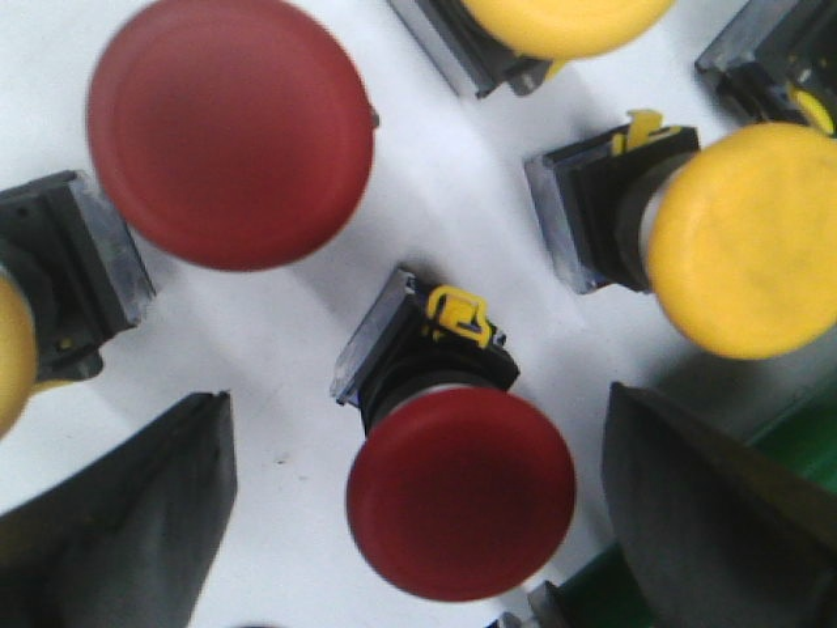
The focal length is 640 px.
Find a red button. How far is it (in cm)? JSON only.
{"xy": [230, 111], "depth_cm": 8.6}
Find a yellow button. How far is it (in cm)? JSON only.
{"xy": [742, 247], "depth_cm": 10.2}
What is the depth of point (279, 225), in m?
0.090
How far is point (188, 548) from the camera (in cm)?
9.3
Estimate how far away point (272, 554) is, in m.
0.184
